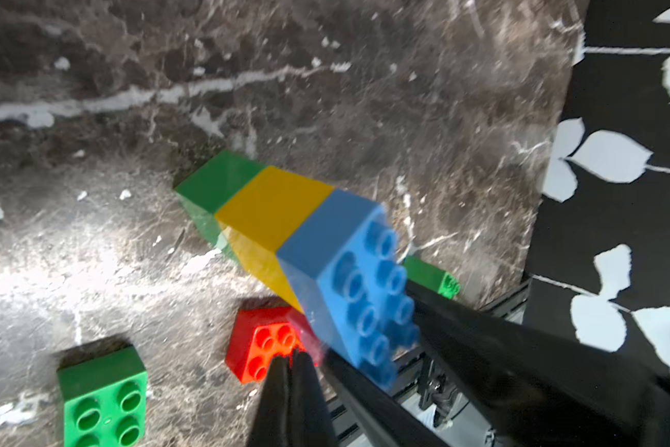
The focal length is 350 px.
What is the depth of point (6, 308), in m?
0.130
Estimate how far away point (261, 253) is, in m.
0.115
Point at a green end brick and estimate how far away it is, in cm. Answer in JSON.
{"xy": [103, 386], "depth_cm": 14.2}
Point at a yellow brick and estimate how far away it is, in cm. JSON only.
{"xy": [281, 197], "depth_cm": 12.7}
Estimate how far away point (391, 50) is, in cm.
25.1
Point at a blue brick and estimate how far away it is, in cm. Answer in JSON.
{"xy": [346, 276], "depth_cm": 9.3}
